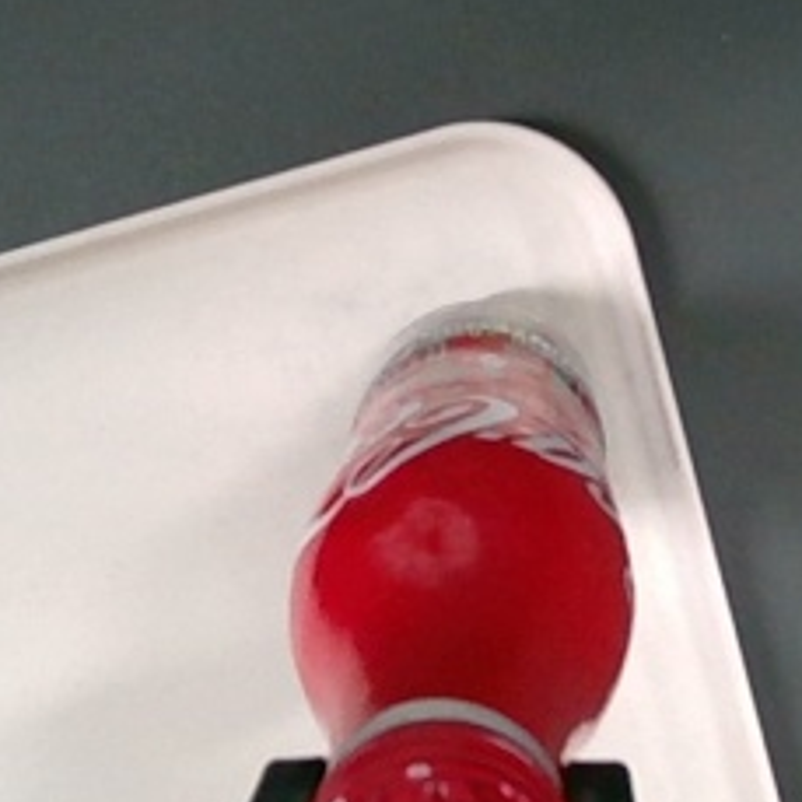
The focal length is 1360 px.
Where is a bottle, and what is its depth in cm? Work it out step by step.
Position in the image: (464, 569)
Edges: (302, 675), (618, 675)
Size in pixels = 618 − 302 = 316 px
Physical size ≈ 4.2 cm
Distance from the camera = focal length × physical size ÷ size in pixels = 1360 × 4.2 ÷ 316 = 18.1 cm
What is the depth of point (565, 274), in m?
0.304
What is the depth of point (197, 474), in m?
0.318
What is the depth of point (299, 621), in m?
0.186
